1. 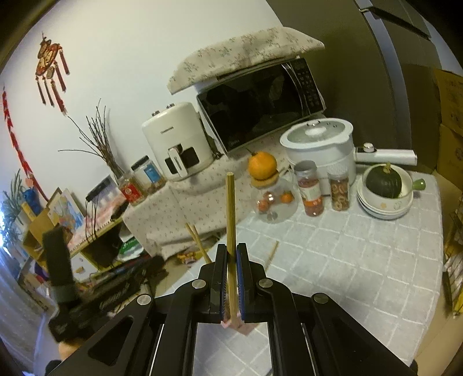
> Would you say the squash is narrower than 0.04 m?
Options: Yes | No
No
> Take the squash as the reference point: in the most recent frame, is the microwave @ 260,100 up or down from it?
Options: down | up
up
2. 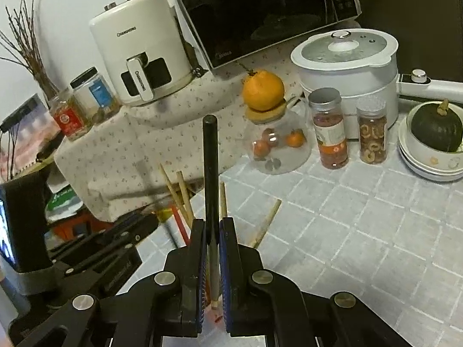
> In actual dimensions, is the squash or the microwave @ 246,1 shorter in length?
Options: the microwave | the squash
the squash
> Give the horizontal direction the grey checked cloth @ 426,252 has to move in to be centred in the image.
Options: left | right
left
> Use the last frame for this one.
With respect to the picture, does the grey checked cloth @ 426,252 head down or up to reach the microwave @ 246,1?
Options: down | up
up
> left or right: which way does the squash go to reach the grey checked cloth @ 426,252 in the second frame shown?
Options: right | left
right
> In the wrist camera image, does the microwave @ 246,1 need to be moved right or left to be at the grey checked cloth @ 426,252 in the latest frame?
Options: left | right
right
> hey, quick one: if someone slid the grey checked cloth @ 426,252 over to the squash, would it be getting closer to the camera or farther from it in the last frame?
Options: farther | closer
farther
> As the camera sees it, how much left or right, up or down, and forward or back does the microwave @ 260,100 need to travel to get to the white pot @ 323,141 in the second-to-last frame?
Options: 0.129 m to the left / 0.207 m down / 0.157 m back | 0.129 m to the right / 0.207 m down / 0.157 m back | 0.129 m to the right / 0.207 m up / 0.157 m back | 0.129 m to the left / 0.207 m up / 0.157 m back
0.129 m to the right / 0.207 m down / 0.157 m back
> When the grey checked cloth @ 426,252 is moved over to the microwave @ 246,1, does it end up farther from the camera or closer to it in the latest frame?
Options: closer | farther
farther
